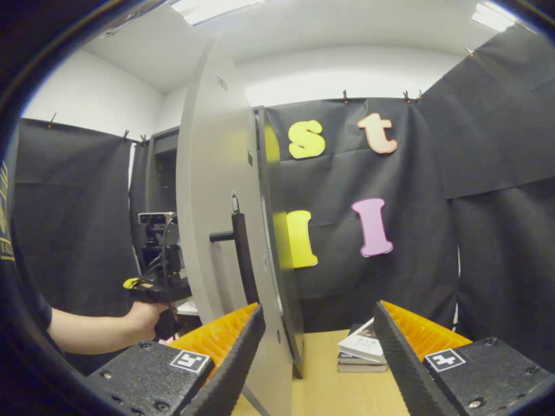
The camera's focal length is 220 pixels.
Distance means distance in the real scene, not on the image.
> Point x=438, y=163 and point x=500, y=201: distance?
Approximately 41.2cm
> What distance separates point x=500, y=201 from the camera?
Approximately 47.6cm
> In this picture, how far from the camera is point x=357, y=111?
Approximately 101.2cm
